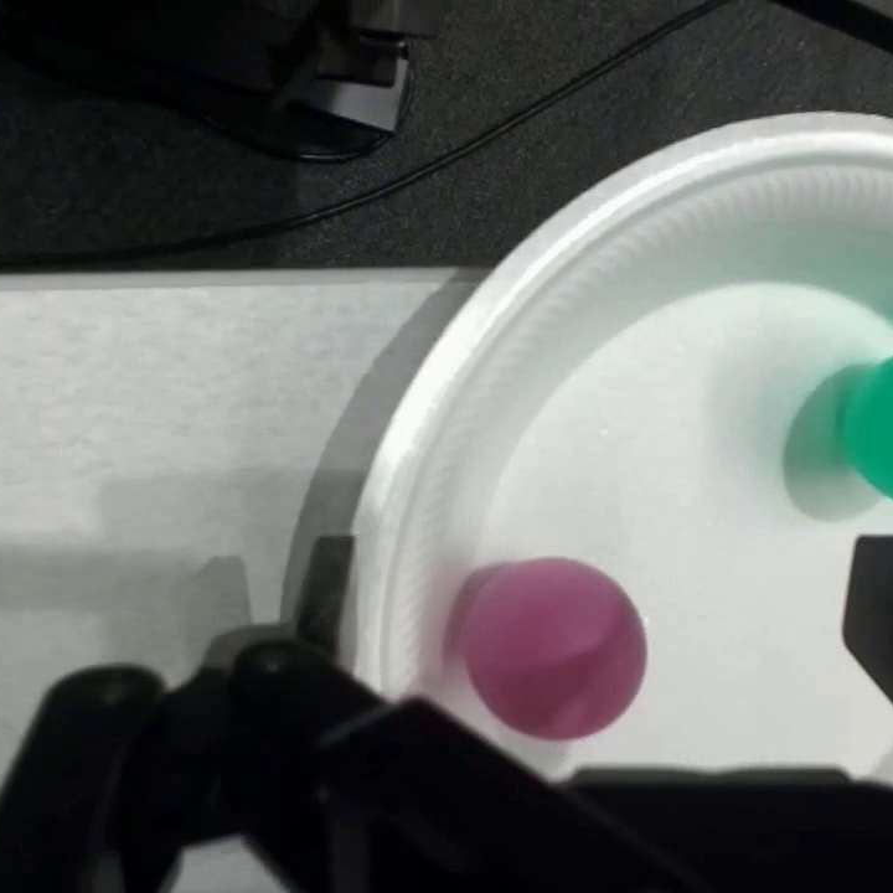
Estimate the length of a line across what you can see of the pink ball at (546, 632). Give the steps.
Real size ≈ 3.9 cm
Edge pixels: (546, 558), (546, 741)
Apparent size = 741 − 558 = 183 px
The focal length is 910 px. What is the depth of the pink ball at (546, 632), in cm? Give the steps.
Depth = focal length × real size / apparent size = 910 × 3.9 / 183 = 19.4 cm
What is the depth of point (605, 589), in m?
0.198
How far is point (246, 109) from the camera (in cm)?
92.3
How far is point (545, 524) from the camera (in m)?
0.219
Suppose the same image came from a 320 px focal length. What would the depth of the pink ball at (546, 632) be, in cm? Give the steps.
Depth = focal length × real size / apparent size = 320 × 3.9 / 183 = 6.8 cm
